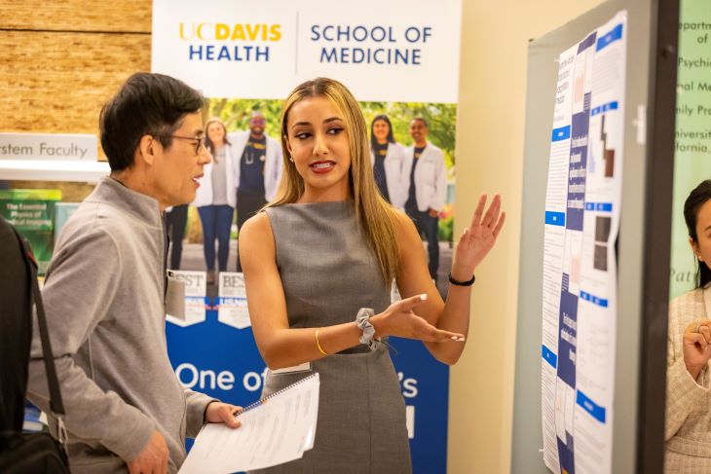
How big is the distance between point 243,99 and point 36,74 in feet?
3.88

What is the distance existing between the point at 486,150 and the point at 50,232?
7.09ft

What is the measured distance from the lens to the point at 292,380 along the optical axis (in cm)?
201

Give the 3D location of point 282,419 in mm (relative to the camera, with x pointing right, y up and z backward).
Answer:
(-158, -396, -1600)

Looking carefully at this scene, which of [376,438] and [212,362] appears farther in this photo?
[212,362]

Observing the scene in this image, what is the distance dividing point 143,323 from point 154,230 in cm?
24

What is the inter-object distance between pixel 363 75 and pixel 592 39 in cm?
183

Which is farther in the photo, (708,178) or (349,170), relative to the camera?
(708,178)

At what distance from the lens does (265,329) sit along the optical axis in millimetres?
1980

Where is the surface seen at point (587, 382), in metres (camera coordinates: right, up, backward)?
(0.49, -0.31, -1.56)

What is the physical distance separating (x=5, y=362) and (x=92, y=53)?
280cm

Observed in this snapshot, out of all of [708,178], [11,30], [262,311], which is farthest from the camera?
[11,30]

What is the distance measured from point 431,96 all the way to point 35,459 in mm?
2466

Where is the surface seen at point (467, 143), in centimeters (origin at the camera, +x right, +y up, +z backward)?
(57, 48, -375)

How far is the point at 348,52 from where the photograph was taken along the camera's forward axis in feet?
10.8

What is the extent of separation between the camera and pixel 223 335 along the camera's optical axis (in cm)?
337

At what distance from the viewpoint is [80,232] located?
58.4 inches

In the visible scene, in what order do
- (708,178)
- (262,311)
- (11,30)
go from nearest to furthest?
1. (262,311)
2. (708,178)
3. (11,30)

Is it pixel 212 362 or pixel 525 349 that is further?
pixel 212 362

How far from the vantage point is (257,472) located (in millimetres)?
2055

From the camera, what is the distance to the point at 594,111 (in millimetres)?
1521

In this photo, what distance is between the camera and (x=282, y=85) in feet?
11.0

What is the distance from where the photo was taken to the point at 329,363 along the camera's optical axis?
2039 millimetres
